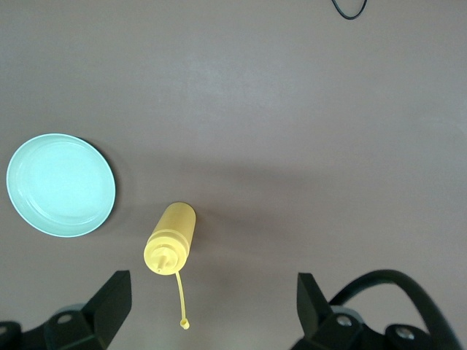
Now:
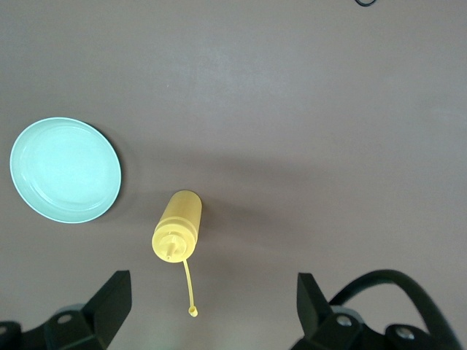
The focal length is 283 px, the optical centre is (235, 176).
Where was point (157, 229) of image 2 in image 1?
[149, 241]
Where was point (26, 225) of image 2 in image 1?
[23, 240]
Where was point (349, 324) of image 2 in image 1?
on the gripper
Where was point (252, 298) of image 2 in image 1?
[248, 308]
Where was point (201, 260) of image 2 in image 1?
[195, 270]
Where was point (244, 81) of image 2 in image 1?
[234, 94]
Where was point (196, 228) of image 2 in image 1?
[188, 240]
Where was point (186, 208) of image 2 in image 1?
[178, 220]
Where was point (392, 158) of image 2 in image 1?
[383, 166]
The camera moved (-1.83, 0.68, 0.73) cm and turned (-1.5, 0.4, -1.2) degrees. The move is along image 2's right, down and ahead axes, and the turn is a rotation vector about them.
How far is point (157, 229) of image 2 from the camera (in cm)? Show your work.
Match in image 1: (149, 241)
Lens distortion: small
Corrected for the turn = (149, 241) rotated by (1.5, -0.4, 1.2) degrees = (146, 232)
Disparity in x = 146 - 157 = -11 px
Pixels from centre = 146 - 235 = -89 px
Depth = (focal length · move right - pixels from centre · move ahead) / disparity = (283 · (-1.83) - (-89) · 0.73) / (-11) = (-517.89 - (-64.97)) / (-11) = -452.92 / (-11) = 41.2 cm
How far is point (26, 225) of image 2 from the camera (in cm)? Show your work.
Match in image 1: (23, 240)
Lens distortion: small
Corrected for the turn = (23, 240) rotated by (1.5, -0.4, 1.2) degrees = (20, 228)
Disparity in x = 20 - 26 = -6 px, too small to triangulate
Depth by eye ≈ 55.9 cm
